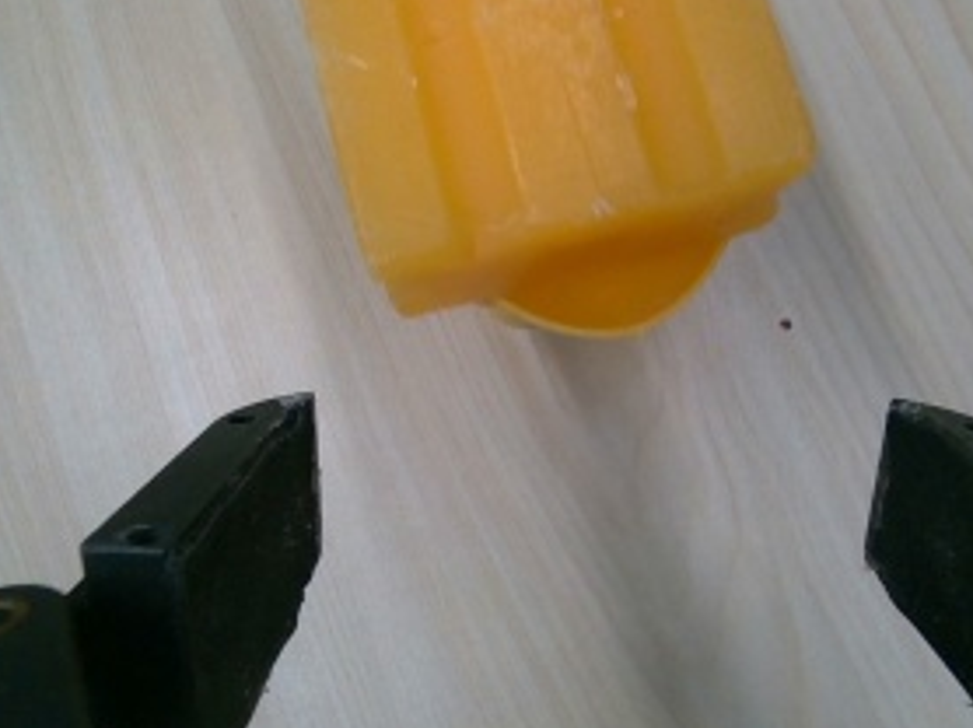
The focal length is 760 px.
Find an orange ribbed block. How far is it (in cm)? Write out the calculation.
Location: (568, 124)
Edges: (337, 148), (813, 148)
Size in pixels = 813 - 337 = 476 px
Real size ≈ 7.3 cm
Distance = focal length · real size / size in pixels = 760 · 7.3 / 476 = 11.7 cm
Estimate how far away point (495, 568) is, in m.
0.185
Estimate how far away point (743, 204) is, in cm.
11.9
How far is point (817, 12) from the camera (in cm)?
20.5
